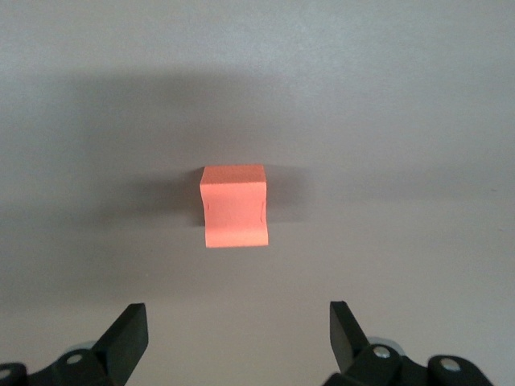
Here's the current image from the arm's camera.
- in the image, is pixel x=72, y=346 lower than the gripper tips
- Yes.
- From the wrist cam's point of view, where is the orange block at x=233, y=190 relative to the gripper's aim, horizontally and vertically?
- The move is 0.011 m to the left and 0.049 m up.
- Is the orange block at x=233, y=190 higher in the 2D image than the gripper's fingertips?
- Yes.
